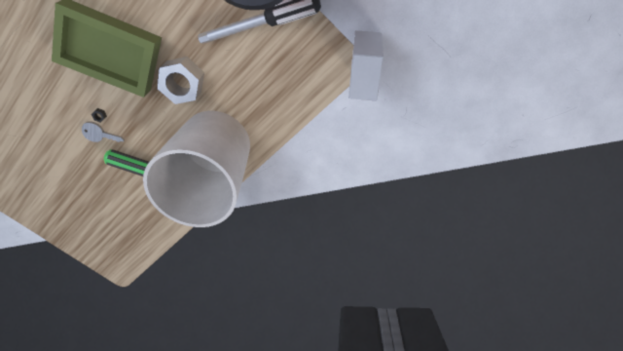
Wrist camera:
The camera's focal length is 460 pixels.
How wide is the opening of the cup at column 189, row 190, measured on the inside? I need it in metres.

0.082

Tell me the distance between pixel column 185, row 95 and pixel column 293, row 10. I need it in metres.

0.138

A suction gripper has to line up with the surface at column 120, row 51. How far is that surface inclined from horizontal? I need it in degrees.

0

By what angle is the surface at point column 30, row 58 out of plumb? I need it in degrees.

90

